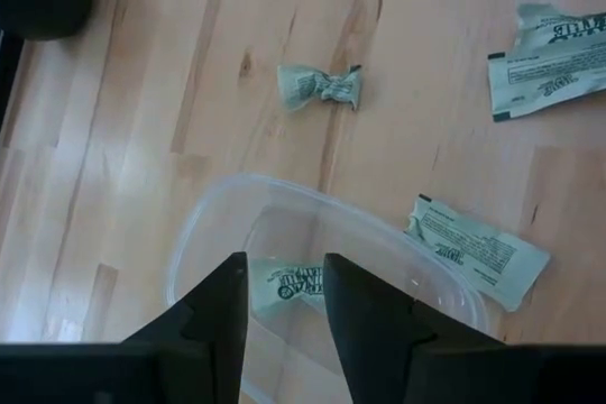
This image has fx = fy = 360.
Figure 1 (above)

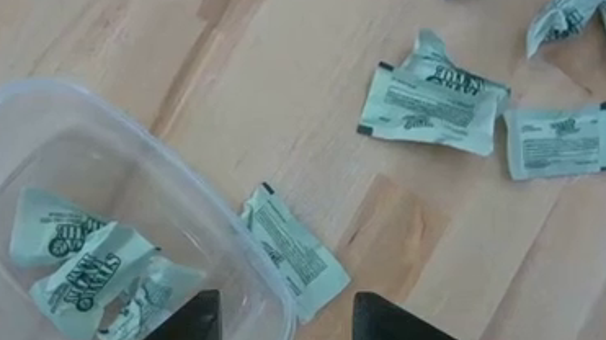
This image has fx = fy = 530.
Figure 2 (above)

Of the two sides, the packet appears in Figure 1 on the right.
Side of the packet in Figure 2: right.
